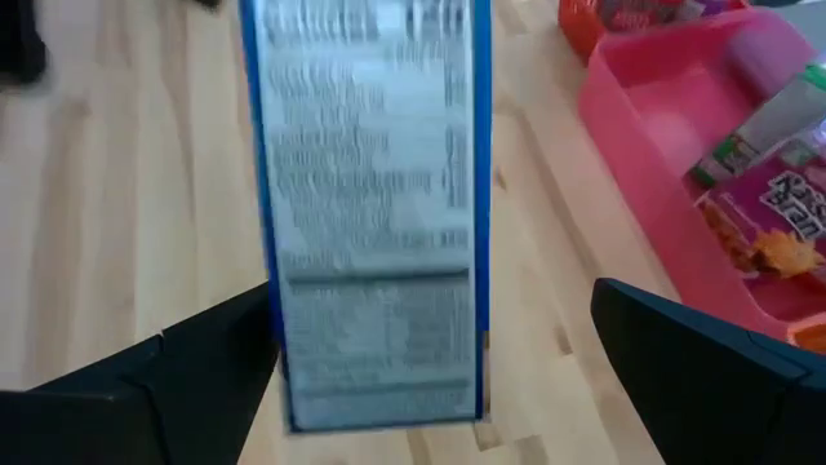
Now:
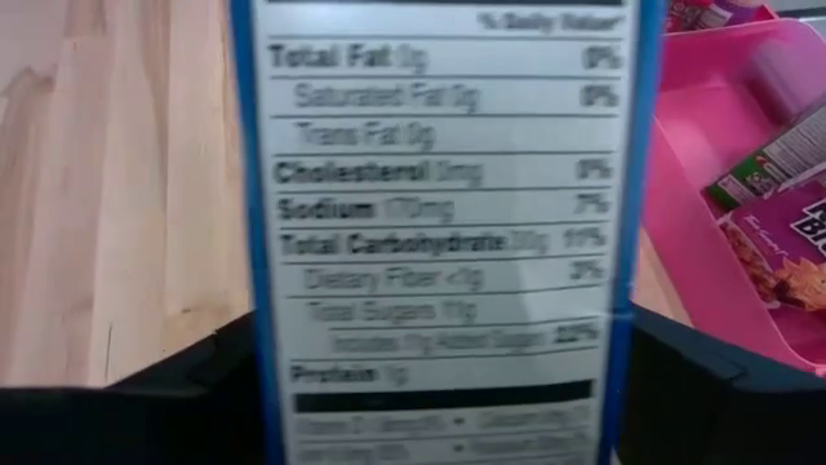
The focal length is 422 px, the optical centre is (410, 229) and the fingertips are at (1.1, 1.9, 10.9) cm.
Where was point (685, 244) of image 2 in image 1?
[668, 225]
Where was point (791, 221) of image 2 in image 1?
[760, 194]
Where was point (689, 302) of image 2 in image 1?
[677, 279]
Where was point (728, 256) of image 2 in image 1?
[707, 234]
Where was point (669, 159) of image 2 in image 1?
[649, 151]
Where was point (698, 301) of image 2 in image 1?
[684, 277]
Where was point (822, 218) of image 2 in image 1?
[785, 190]
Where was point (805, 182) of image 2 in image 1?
[769, 158]
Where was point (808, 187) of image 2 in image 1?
[771, 163]
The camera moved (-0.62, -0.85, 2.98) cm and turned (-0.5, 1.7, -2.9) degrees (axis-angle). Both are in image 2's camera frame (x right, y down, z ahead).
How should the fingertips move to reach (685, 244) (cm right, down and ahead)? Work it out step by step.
Same point in image 1: (668, 225)
Lens distortion: small
With the camera's turn undone = (668, 225) rotated by (0.5, -1.7, 2.9) degrees = (651, 234)
Parallax in x = 651 − 685 = -34 px
Pixels from centre = 651 − 410 = 241 px
Depth = (focal length × move right − pixels from centre × move ahead) ÷ parallax = (422 × (-0.62) − 241 × 2.98) ÷ (-34) = (-261.64 − 718.18) ÷ (-34) = -979.82 ÷ (-34) = 28.8 cm
Right of the camera ≈ 19.1 cm
Down from the camera ≈ 1.0 cm
From the fingertips = (right, down, depth) − fingertips = (19.1, 1.0, 28.8) − (1.1, 1.9, 10.9) = (18.0, -0.9, 17.9) cm
Is that point where the fingertips would close? no
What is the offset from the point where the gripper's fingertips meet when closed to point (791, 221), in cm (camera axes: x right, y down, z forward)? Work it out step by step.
Same point in image 1: (760, 194)
Lens distortion: small
With the camera's turn undone = (760, 194) rotated by (0.5, -1.7, 2.9) degrees = (741, 208)
Parallax in x = 741 − 791 = -50 px
Pixels from centre = 741 − 410 = 331 px
Depth = (focal length × move right − pixels from centre × move ahead) ÷ parallax = (422 × (-0.62) − 331 × 2.98) ÷ (-50) = (-261.64 − 986.38) ÷ (-50) = -1248.02 ÷ (-50) = 25.0 cm
Right of the camera ≈ 23.0 cm
Down from the camera ≈ -0.5 cm
From the fingertips = (right, down, depth) − fingertips = (23.0, -0.5, 25.0) − (1.1, 1.9, 10.9) = (21.9, -2.4, 14.1) cm
Is that point where the fingertips would close? no
